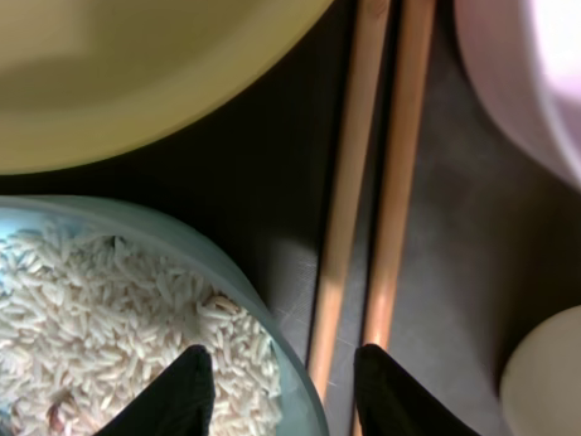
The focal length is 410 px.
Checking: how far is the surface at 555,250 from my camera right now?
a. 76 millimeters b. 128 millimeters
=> b.
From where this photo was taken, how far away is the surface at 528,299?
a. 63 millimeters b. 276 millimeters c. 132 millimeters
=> c.
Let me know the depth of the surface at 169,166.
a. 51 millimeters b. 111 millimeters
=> b.
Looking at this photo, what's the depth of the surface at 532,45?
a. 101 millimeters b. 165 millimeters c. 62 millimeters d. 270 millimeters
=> c.
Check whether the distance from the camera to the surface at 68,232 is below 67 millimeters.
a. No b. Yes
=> a.
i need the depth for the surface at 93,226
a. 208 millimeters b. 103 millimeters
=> b.
